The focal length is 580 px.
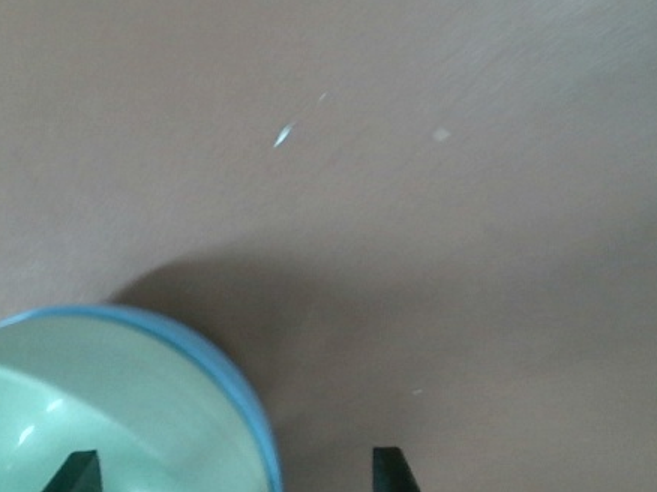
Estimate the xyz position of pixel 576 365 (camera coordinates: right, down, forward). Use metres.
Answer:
(0.092, 0.044, 0.223)

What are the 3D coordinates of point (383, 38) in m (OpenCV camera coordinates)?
(0.019, -0.075, 0.213)

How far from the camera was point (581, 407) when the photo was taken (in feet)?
0.738

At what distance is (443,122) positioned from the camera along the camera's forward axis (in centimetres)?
21.5

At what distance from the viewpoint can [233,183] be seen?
224 mm

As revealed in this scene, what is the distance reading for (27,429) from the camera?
0.690ft

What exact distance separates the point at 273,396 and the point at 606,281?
0.132 m

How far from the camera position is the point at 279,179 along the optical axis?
0.222 meters

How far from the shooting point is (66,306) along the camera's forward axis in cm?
21.6

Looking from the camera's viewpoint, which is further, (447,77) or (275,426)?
(275,426)

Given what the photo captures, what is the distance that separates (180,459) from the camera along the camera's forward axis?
0.152 m

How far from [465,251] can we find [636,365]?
75 mm

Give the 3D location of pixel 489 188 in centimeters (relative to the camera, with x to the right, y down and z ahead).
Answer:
(5.8, -2.1, 21.7)

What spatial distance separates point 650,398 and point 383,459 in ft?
0.430

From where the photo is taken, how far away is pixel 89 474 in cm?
13.7

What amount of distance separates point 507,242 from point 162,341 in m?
0.128

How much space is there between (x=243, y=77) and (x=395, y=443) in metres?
0.154

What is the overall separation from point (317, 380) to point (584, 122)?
0.136 meters

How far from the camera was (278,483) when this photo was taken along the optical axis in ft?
0.649

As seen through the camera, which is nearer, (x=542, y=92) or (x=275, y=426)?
(x=542, y=92)
